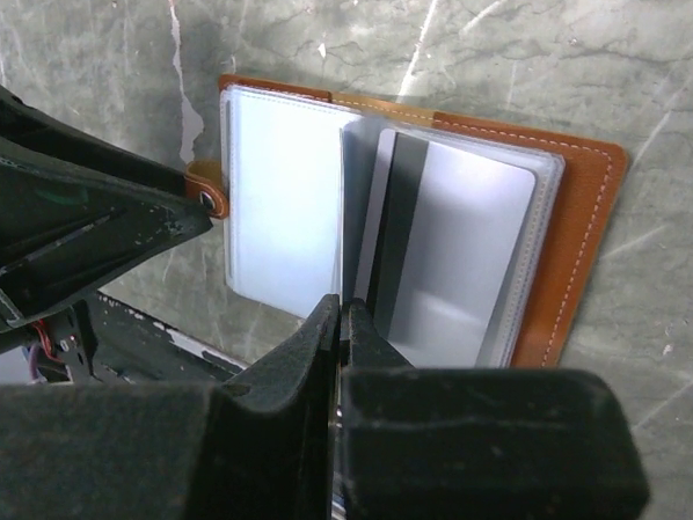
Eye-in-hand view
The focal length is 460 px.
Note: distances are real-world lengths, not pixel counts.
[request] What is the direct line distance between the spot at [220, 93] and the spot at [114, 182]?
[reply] approx. 6.1 cm
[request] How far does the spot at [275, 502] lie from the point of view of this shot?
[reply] approx. 5.6 cm
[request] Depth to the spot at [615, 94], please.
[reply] approx. 12.1 cm
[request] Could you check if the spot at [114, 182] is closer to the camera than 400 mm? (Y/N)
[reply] Y
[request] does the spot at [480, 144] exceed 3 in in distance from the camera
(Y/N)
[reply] Y
